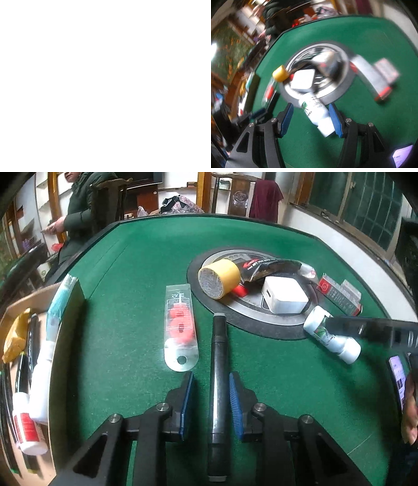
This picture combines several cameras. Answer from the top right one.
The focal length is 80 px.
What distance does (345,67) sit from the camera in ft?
0.539

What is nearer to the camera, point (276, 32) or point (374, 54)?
point (374, 54)

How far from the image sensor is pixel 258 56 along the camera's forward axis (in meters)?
1.575

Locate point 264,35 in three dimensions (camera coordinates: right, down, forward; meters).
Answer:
(-0.612, -0.685, 0.801)

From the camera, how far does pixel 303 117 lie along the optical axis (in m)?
0.154

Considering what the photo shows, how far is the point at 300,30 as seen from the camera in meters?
0.403

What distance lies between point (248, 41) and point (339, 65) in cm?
346.7

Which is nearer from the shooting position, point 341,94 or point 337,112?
point 337,112

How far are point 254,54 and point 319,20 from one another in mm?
1505

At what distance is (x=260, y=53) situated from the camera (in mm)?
1592

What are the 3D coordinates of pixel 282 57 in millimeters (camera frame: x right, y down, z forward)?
(-116, -116, 310)

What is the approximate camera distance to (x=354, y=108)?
12.0 centimetres

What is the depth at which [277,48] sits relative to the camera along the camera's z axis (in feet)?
1.338

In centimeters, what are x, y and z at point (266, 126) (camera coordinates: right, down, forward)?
(-4.1, 3.9, 6.1)

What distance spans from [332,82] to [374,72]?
8.9 centimetres

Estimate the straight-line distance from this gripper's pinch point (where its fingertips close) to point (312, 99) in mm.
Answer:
15

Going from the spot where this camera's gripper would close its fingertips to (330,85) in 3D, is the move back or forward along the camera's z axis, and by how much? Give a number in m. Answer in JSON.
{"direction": "forward", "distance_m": 0.032}

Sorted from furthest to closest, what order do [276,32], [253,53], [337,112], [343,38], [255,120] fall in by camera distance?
[253,53] → [276,32] → [343,38] → [255,120] → [337,112]

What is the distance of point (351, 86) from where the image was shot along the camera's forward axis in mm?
141

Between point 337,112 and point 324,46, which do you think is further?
point 324,46

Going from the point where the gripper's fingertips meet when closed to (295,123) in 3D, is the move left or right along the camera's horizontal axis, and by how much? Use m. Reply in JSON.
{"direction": "left", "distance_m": 0.033}

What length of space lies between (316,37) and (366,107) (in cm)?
29.4

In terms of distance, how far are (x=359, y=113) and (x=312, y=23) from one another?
52.6 centimetres

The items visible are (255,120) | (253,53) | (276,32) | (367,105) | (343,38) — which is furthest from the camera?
(253,53)

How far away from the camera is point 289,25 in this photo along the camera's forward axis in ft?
2.747

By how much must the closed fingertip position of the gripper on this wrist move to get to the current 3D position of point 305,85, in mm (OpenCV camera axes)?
(-10, -36, 26)

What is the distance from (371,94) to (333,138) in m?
0.105
